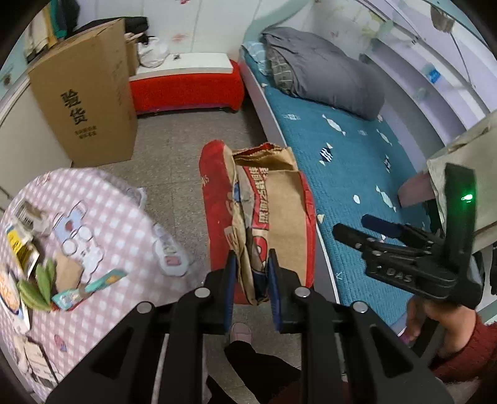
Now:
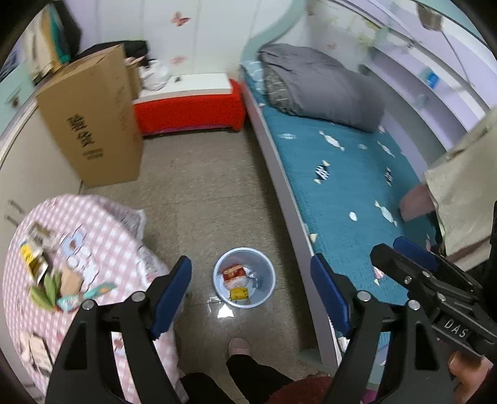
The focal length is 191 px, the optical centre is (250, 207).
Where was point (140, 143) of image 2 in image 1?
[135, 122]
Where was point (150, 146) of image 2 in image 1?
[145, 125]
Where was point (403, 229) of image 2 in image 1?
[402, 215]
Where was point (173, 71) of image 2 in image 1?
[172, 49]
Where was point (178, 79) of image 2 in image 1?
[177, 57]
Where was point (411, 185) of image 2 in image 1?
[408, 173]
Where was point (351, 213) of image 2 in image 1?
[355, 196]
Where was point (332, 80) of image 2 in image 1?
[337, 65]
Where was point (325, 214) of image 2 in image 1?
[331, 195]
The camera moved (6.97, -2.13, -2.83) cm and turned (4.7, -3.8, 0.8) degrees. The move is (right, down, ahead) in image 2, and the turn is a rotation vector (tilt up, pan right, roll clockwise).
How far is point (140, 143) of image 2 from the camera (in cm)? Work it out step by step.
Same point in image 1: (135, 122)
Lens distortion: too large to triangulate
Estimated depth: about 114.5 cm
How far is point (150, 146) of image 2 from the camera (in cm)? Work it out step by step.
Same point in image 1: (145, 125)
Lens distortion: too large to triangulate
Estimated depth: about 125.5 cm
